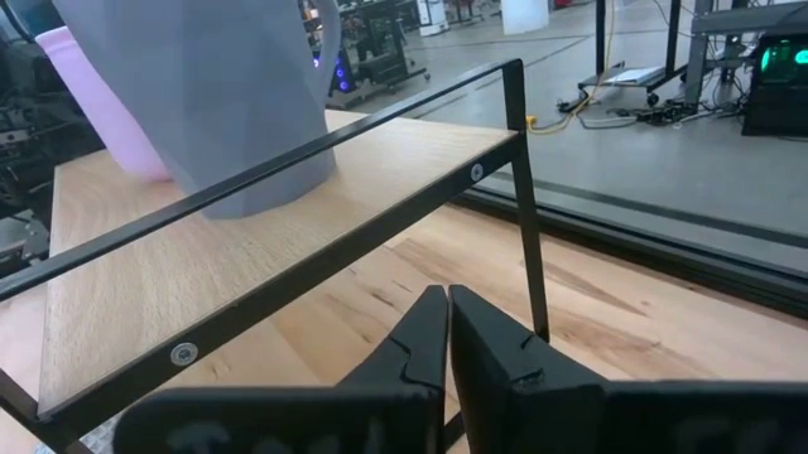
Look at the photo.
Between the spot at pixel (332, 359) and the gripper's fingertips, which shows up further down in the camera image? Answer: the spot at pixel (332, 359)
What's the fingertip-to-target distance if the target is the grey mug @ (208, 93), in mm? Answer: approx. 113 mm
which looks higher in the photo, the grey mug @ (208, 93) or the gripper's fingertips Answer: the grey mug @ (208, 93)
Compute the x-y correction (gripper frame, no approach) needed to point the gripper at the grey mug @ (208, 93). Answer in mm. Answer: 82 mm left and 50 mm up
